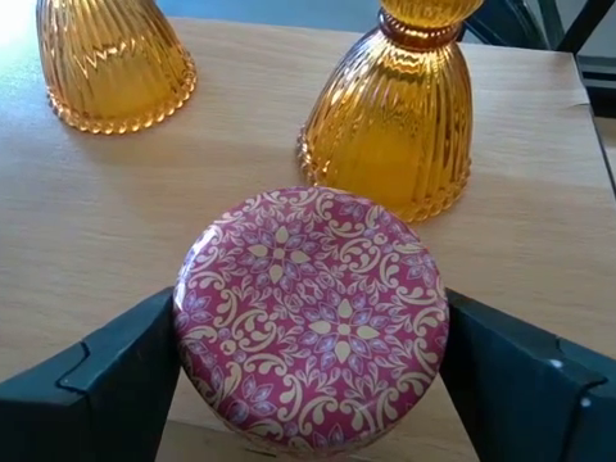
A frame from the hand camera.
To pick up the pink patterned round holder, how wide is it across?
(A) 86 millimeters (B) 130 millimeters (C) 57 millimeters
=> C
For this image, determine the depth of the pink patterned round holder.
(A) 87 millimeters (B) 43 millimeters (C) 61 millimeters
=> A
